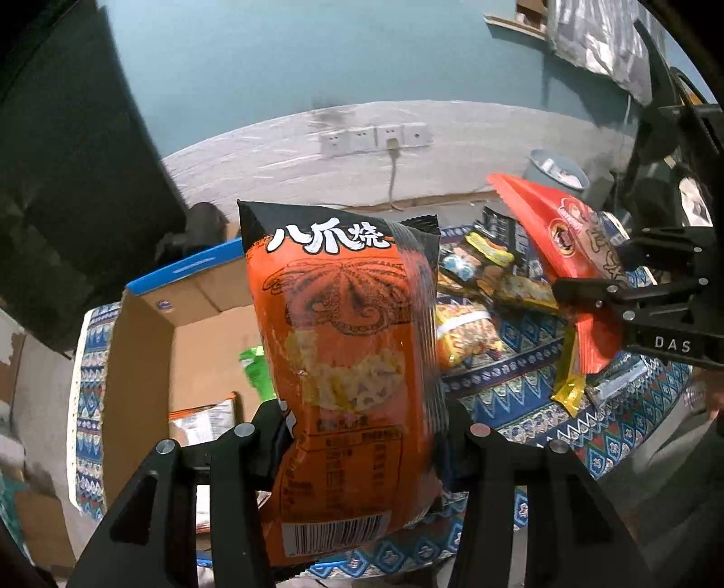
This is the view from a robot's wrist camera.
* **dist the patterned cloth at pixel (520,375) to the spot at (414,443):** 11.0 inches.
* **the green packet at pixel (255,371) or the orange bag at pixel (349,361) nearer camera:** The orange bag.
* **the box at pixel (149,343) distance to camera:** 11.2 inches.
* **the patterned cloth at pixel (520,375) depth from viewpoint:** 11.3 inches.
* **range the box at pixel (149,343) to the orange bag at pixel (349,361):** 13.7 inches.
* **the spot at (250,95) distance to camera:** 21.6 inches.
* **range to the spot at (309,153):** 29.4 inches.
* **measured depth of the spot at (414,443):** 3.0 inches.
